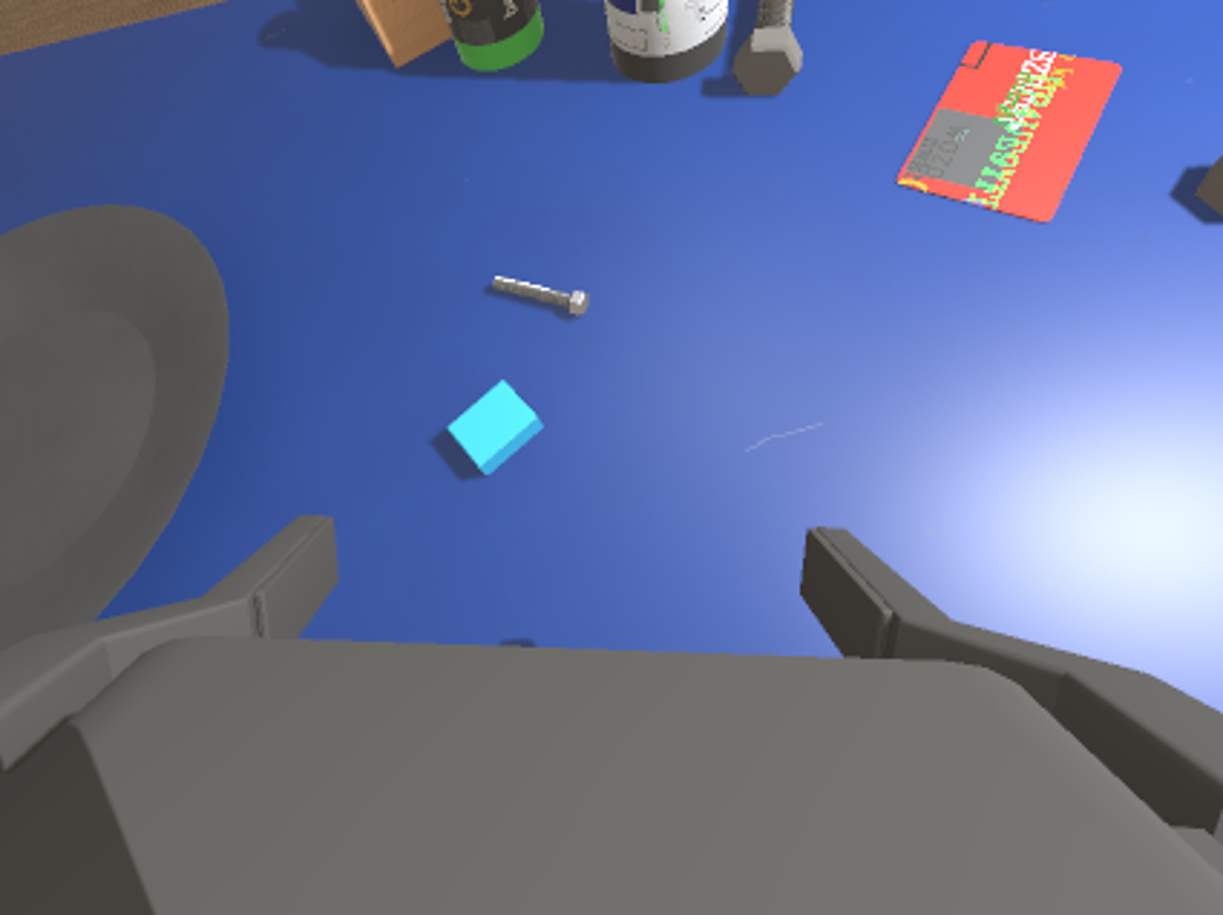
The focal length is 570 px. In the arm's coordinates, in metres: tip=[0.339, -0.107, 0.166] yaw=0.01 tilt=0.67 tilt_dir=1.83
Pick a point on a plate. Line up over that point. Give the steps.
Plate: at (1, 453)
Spot straight below the gripper: (616, 596)
Offset right in the image ≈ -0.303 m
Offset up in the image ≈ 0.064 m
Image right, in the arm's axes = (cos(yaw), sin(yaw)) = (cos(0.01), sin(0.01)) = (1.000, 0.010)
Image up, in the arm's axes = (-sin(yaw), cos(yaw)) = (-0.010, 1.000)
Move = offset right · image right + offset up · image up = -0.303 · (1.000, 0.010) + 0.064 · (-0.010, 1.000) = (-0.304, 0.061) m
Goal = tip + move = (0.339, -0.107) + (-0.304, 0.061) = (0.035, -0.046) m
Length of the move = √((-0.304)² + 0.061²) = 0.310 m
Lined up before moving (within 0.02 m)? 0.310 ≥ 0.02, so no
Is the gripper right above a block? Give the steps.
Block: at (496, 427)
Spot straight below the gripper: (616, 596)
Offset right in the image ≈ -0.042 m
Offset up in the image ≈ 0.059 m
Image right, in the arm's axes = (cos(yaw), sin(yaw)) = (cos(0.01), sin(0.01)) = (1.000, 0.010)
Image up, in the arm's axes = (-sin(yaw), cos(yaw)) = (-0.010, 1.000)
Move = offset right · image right + offset up · image up = -0.042 · (1.000, 0.010) + 0.059 · (-0.010, 1.000) = (-0.043, 0.059) m
Goal = tip + move = (0.339, -0.107) + (-0.043, 0.059) = (0.296, -0.048) m
Length of the move = √((-0.043)² + 0.059²) = 0.073 m
Lined up (within 0.02 m)? 0.073 ≥ 0.02, so no
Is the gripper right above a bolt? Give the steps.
Bolt: at (545, 294)
Spot straight below the gripper: (616, 596)
Offset right in the image ≈ -0.026 m
Offset up in the image ≈ 0.120 m
Image right, in the arm's axes = (cos(yaw), sin(yaw)) = (cos(0.01), sin(0.01)) = (1.000, 0.010)
Image up, in the arm's axes = (-sin(yaw), cos(yaw)) = (-0.010, 1.000)
Move = offset right · image right + offset up · image up = -0.026 · (1.000, 0.010) + 0.120 · (-0.010, 1.000) = (-0.027, 0.120) m
Goal = tip + move = (0.339, -0.107) + (-0.027, 0.120) = (0.312, 0.013) m
Length of the move = √((-0.027)² + 0.120²) = 0.123 m
Lined up (within 0.02 m)? 0.123 ≥ 0.02, so no
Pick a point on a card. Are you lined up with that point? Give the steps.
Card: at (1011, 130)
Spot straight below the gripper: (616, 596)
Offset right in the image ≈ 0.163 m
Offset up in the image ≈ 0.177 m
Image right, in the arm's axes = (cos(yaw), sin(yaw)) = (cos(0.01), sin(0.01)) = (1.000, 0.010)
Image up, in the arm's axes = (-sin(yaw), cos(yaw)) = (-0.010, 1.000)
Move = offset right · image right + offset up · image up = 0.163 · (1.000, 0.010) + 0.177 · (-0.010, 1.000) = (0.161, 0.179) m
Goal = tip + move = (0.339, -0.107) + (0.161, 0.179) = (0.500, 0.072) m
Length of the move = √(0.161² + 0.179²) = 0.241 m
Lined up (within 0.02 m)? 0.241 ≥ 0.02, so no
